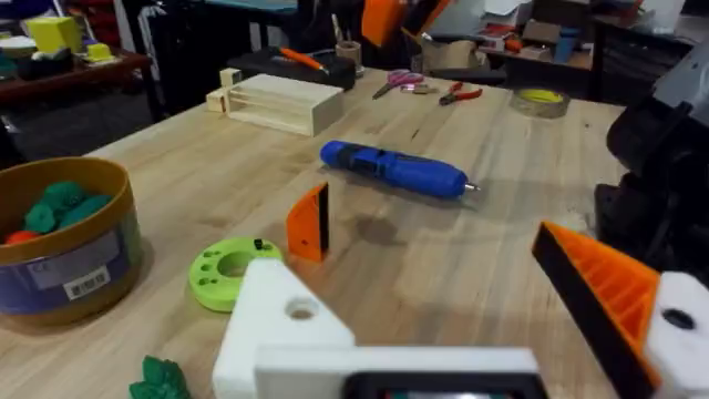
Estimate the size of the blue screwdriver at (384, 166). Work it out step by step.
Physical size ~ 22.2 cm
Opposite edges: (320, 153), (479, 187)
Size in the image = sqrt((479 - 320)**2 + (187 - 153)**2) = 163 px
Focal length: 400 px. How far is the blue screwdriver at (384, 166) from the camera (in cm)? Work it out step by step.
Depth = focal length * physical size / size in the image = 400 * 22.2 / 163 = 54.5 cm
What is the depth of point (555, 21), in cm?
199.7
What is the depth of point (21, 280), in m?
0.299
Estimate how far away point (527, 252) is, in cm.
44.3
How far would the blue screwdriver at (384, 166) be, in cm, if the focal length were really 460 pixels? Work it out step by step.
Depth = focal length * physical size / size in the image = 460 * 22.2 / 163 = 62.7 cm
